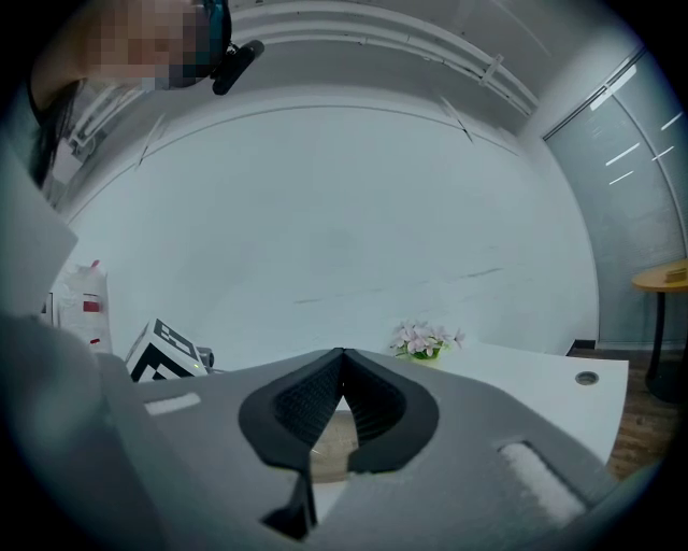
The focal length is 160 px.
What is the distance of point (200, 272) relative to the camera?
50.0 cm

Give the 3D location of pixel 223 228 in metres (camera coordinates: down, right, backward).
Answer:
(-0.169, -0.473, -0.533)

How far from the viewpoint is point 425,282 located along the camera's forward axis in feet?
1.908

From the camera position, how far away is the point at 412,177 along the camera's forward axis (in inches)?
25.95

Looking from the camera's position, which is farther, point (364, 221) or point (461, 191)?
point (461, 191)

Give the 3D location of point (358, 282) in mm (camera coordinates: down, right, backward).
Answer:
(35, 47, -559)

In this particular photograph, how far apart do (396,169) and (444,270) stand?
49.9cm

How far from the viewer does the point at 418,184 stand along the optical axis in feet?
2.151

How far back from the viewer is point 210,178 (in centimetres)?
55.2

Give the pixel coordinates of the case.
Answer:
(329,443)

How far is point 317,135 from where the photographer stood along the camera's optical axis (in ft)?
2.112

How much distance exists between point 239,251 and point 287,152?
19.20 inches

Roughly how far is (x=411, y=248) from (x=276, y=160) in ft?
2.233

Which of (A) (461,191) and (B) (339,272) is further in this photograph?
(A) (461,191)

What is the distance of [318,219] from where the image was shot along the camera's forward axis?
58.1 centimetres

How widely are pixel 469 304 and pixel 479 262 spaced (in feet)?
0.686

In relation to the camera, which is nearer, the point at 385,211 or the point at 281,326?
the point at 281,326

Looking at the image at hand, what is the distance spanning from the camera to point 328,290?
1.788ft
